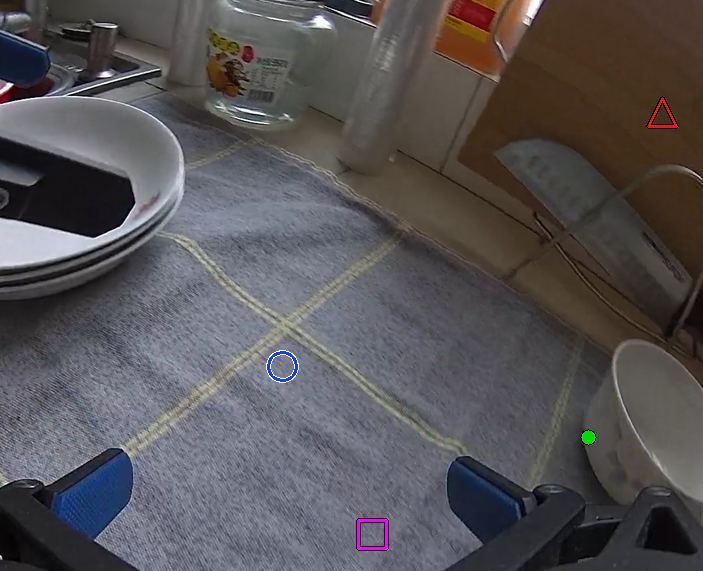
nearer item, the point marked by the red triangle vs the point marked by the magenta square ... the point marked by the magenta square
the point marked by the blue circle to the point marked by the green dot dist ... 177 millimetres
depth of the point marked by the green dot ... 248 millimetres
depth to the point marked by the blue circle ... 234 millimetres
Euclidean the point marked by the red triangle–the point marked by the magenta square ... 338 millimetres
